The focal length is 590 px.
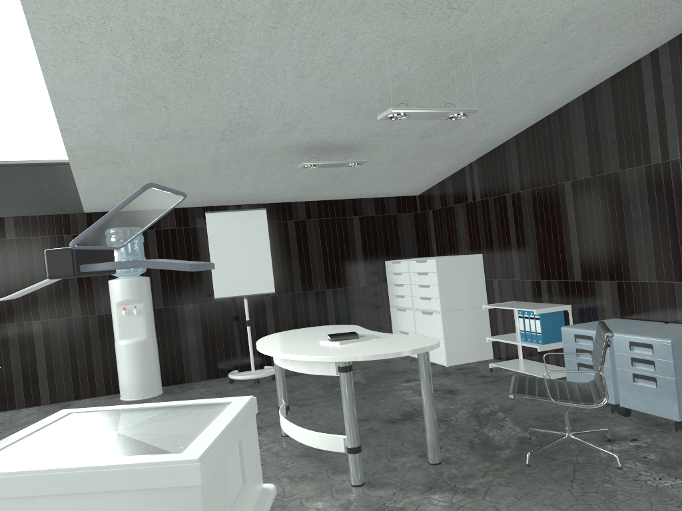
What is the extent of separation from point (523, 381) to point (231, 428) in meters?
2.71

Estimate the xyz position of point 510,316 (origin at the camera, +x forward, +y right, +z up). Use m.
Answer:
(6.15, 1.76, -0.63)

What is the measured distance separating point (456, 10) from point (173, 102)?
6.34 ft

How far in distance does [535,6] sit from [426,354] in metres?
2.14

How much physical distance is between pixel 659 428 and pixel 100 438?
12.0ft

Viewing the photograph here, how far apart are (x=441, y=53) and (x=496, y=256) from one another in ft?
9.55

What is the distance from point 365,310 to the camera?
7.42m

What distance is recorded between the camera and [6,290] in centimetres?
605

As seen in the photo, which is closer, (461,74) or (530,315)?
(461,74)

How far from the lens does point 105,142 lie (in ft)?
14.8

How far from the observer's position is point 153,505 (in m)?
1.15

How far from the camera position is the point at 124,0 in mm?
2858

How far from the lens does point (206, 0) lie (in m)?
2.95

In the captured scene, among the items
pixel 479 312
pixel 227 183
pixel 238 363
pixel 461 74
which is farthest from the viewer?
pixel 238 363

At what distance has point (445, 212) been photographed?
7.13m

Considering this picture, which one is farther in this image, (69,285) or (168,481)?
(69,285)

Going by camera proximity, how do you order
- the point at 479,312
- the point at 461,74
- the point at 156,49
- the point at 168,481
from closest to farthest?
1. the point at 168,481
2. the point at 156,49
3. the point at 461,74
4. the point at 479,312

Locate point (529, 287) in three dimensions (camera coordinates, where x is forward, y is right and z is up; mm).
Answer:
(5809, 1851, -318)

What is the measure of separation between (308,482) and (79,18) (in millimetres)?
2788

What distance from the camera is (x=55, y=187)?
625cm

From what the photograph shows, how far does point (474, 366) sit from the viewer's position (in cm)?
623

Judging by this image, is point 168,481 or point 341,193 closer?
point 168,481

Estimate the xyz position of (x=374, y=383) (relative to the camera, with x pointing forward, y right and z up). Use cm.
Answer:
(583, 33, -127)
